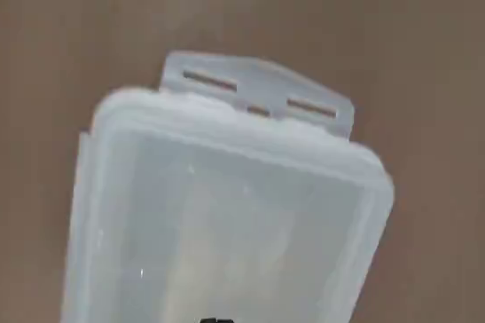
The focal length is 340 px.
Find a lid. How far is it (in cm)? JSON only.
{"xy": [215, 209], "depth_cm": 28.4}
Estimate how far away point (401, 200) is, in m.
0.301
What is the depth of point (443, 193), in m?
0.300
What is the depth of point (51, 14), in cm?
24.9
